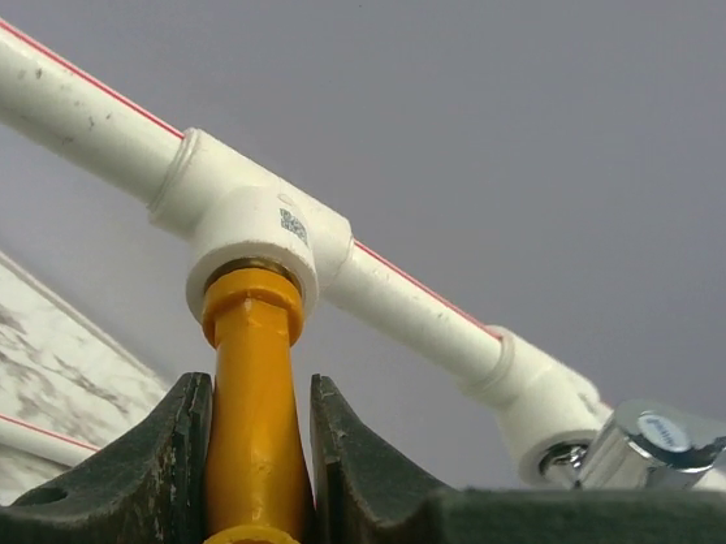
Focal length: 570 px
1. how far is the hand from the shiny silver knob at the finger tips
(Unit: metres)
0.122 meters.
